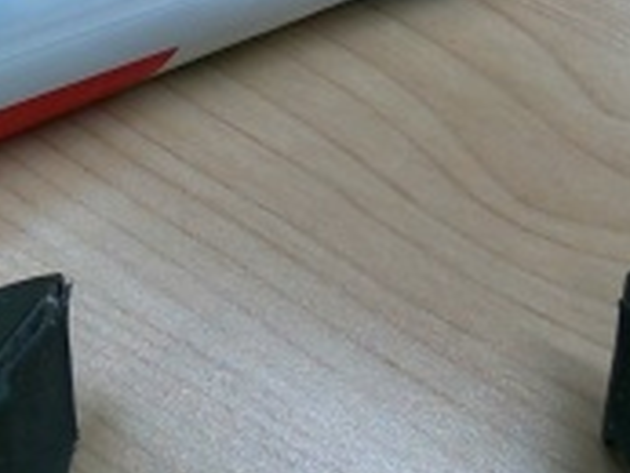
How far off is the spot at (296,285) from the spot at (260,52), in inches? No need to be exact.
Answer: 2 inches.
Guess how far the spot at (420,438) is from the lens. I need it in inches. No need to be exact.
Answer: 4 inches.
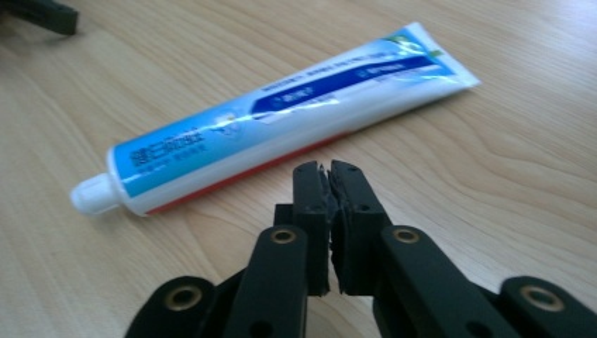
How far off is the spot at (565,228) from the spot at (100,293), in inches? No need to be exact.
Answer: 8 inches.
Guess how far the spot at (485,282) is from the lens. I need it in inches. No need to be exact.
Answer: 5 inches.
